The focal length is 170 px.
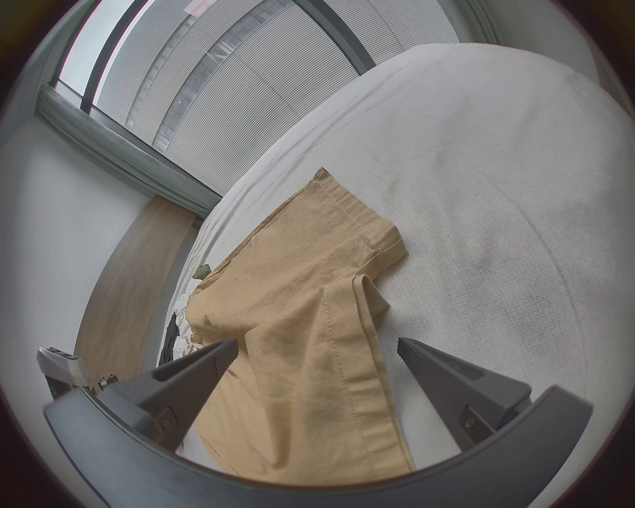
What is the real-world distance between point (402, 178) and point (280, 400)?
0.802 feet

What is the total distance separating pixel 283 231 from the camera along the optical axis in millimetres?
271

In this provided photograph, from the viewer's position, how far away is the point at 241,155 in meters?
1.04

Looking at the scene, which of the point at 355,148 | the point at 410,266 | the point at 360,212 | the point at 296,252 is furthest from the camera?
the point at 355,148

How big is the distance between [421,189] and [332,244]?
105 mm

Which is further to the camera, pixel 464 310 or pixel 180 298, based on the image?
pixel 180 298

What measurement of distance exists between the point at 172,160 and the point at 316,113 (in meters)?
1.19

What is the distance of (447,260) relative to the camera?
10.3cm

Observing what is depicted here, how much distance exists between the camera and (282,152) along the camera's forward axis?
0.57 m

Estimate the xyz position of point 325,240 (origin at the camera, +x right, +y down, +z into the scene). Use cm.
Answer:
(1.0, -1.7, 18.8)

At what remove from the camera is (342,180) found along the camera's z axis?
0.774ft

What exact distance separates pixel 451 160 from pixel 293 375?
9.80 inches

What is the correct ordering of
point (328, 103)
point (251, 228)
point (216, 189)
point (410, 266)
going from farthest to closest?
point (216, 189), point (328, 103), point (251, 228), point (410, 266)

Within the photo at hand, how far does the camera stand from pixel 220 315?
194 millimetres

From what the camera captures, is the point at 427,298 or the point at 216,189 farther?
the point at 216,189

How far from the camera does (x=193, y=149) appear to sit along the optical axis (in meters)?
0.96

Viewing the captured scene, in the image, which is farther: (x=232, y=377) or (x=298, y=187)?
(x=298, y=187)

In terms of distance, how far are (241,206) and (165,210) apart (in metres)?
1.03

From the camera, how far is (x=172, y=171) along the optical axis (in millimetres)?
923

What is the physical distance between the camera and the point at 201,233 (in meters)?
1.01

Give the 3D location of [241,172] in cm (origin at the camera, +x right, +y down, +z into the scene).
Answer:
(-55.3, -61.4, 112.7)

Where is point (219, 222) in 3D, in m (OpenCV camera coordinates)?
(-0.460, -0.154, 0.737)

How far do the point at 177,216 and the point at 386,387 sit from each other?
1558 millimetres
